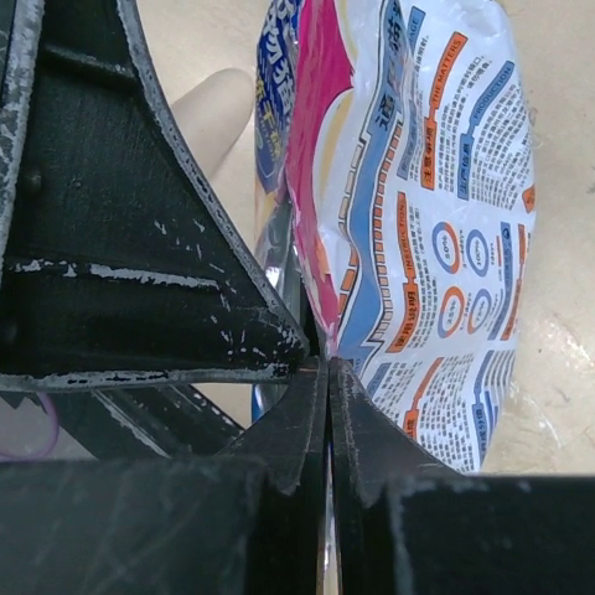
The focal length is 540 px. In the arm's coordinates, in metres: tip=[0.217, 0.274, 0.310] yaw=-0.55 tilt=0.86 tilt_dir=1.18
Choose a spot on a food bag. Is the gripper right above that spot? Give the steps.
Food bag: pixel (394, 129)
Spot straight below the gripper: (396, 350)
Gap right in the image ≈ 0.015 m
Gap up in the image ≈ 0.092 m
Image right, in the arm's axes = (cos(yaw), sin(yaw)) = (cos(-0.55), sin(-0.55)) = (0.853, -0.523)
Image up, in the arm's axes = (-sin(yaw), cos(yaw)) = (0.523, 0.853)
Move = gap right × image right + gap up × image up = 0.015 × (0.853, -0.523) + 0.092 × (0.523, 0.853) = (0.061, 0.071) m
New position = tip + move = (0.217, 0.274) + (0.061, 0.071) = (0.278, 0.345) m
Distance to move = √(0.061² + 0.071²) = 0.094 m
Lined up (within 0.02 m)? 0.094 ≥ 0.02, so no
